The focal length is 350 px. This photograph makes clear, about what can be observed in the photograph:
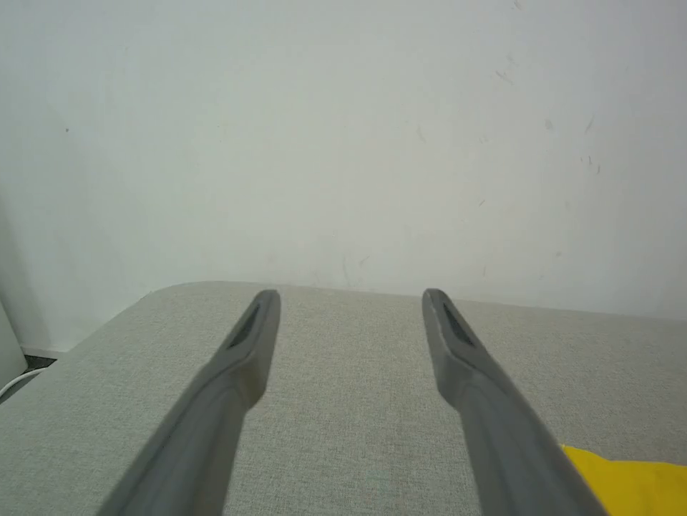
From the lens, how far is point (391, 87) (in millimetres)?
554

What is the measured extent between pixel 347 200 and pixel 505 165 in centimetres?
27.7

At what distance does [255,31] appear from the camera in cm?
55.3

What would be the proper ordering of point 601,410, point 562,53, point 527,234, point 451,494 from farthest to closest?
1. point 527,234
2. point 562,53
3. point 601,410
4. point 451,494

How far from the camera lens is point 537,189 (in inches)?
22.74

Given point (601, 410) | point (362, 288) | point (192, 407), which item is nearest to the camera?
point (192, 407)

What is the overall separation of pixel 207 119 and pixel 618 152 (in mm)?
693

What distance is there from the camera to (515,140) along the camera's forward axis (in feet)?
1.818

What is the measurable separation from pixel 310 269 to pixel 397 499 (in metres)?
0.497

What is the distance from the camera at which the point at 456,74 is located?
1.744ft

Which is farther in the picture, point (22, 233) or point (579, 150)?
point (22, 233)

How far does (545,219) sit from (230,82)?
1.932 feet

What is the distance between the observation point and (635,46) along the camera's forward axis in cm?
47.8

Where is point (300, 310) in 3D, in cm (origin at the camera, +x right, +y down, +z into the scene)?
(-5.7, 7.0, 47.7)

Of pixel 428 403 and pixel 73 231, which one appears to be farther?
pixel 73 231

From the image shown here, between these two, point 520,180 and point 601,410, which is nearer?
point 601,410

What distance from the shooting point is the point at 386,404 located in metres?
0.308

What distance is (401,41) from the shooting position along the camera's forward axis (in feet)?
1.726

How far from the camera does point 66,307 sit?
2.762ft

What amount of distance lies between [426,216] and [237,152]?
35.5 cm

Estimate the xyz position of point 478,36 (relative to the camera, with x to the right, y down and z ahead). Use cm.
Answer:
(20.3, -33.4, 50.7)

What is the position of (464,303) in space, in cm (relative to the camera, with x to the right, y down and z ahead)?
(17.1, 6.5, 49.5)

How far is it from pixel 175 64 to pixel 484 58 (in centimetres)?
50.5
